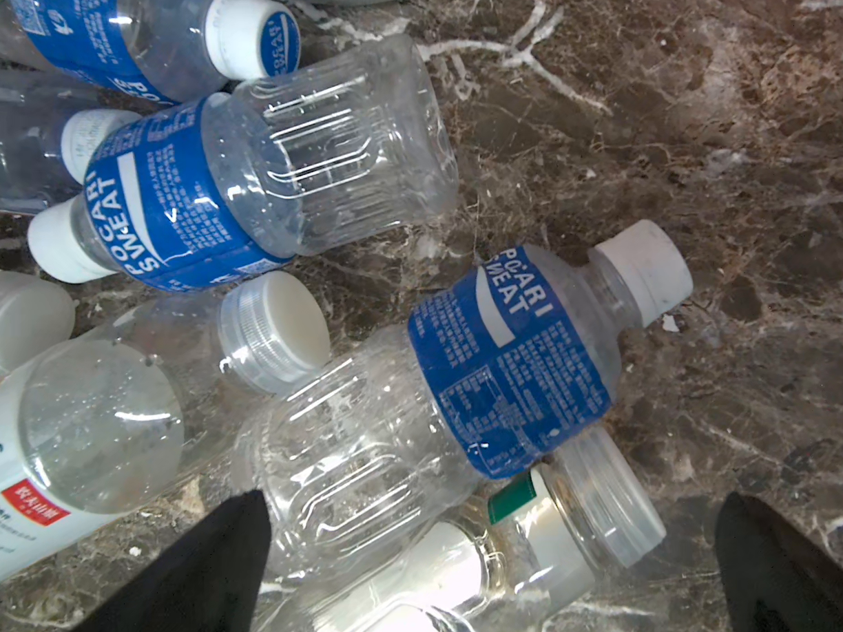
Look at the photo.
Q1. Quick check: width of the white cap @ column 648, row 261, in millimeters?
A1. 20

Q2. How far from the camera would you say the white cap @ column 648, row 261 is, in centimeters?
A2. 15.1

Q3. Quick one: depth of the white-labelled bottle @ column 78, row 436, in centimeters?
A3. 15.3

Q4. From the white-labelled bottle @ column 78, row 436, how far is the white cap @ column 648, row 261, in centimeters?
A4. 19.5

